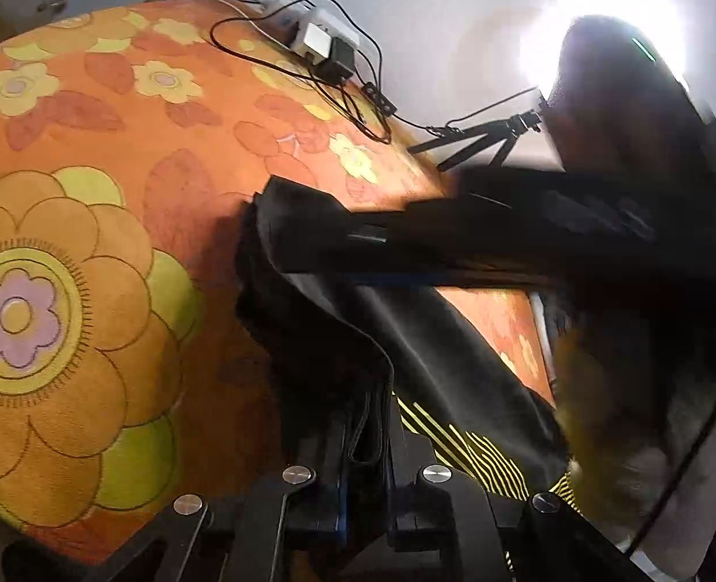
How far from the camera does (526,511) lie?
0.062 m

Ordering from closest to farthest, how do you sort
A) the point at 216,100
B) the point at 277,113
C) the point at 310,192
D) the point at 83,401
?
1. the point at 83,401
2. the point at 310,192
3. the point at 216,100
4. the point at 277,113

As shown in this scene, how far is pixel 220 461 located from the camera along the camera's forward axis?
5.05 inches

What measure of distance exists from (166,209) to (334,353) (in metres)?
0.122

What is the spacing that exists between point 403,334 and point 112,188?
0.656 ft

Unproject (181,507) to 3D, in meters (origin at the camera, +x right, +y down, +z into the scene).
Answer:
(-0.041, 0.048, 0.062)

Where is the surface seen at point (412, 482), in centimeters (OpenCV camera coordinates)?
(1.3, 4.7, 7.7)

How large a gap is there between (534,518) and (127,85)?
0.314 metres

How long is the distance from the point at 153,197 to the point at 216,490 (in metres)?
0.152

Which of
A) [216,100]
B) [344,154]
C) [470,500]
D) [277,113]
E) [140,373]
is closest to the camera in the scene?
[470,500]

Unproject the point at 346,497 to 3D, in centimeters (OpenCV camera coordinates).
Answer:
(-0.3, 4.8, 7.3)

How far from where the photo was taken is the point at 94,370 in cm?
10.9

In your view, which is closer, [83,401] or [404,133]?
[83,401]

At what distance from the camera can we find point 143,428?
0.113m

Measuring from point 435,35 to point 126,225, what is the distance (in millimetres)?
539

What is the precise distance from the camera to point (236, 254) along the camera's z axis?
0.189 metres

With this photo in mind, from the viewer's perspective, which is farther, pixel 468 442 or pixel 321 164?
pixel 321 164

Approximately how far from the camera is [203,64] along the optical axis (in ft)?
0.853

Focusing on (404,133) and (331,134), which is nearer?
(331,134)

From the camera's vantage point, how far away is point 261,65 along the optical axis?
33.6cm

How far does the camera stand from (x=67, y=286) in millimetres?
114

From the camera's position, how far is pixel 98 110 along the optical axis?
16.0 centimetres

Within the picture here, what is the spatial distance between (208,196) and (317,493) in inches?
7.09
